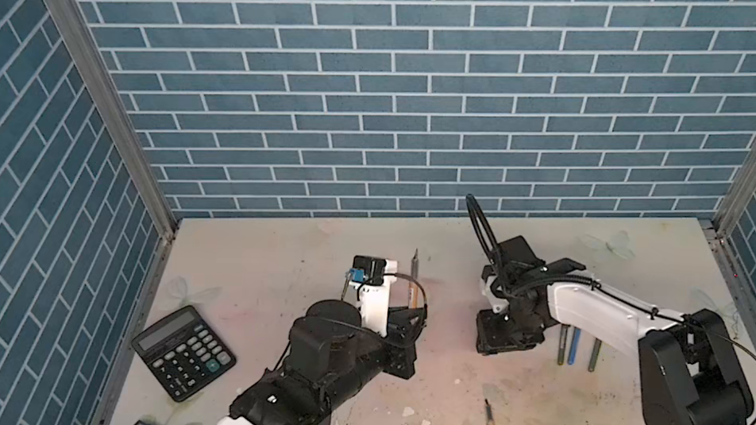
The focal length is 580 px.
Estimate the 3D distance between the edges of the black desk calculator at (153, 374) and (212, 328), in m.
0.121
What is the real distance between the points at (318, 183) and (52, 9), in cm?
51.2
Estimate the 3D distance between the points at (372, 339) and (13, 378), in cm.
52.8
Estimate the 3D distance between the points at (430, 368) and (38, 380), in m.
0.599
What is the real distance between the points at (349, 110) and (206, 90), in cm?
25.2
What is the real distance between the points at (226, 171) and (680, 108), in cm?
87.3
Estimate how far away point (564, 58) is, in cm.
98.5
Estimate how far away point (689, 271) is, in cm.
116.6
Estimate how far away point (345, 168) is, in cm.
116.5
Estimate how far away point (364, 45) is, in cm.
96.6
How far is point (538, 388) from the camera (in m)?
0.994
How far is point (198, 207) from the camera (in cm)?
124.9
